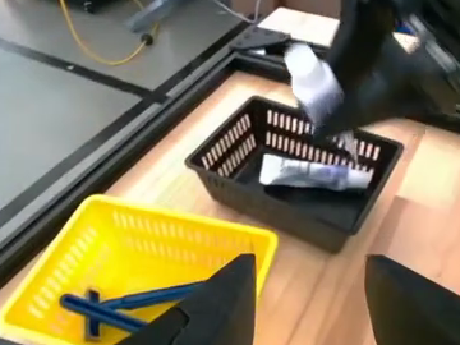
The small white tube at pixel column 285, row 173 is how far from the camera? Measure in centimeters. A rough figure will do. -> 38 centimetres.
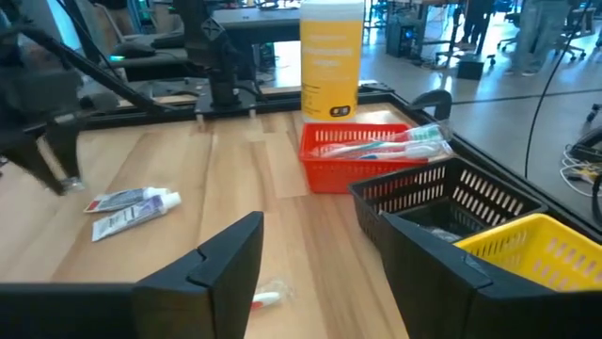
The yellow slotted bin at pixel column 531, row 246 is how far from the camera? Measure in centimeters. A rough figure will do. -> 27 centimetres.
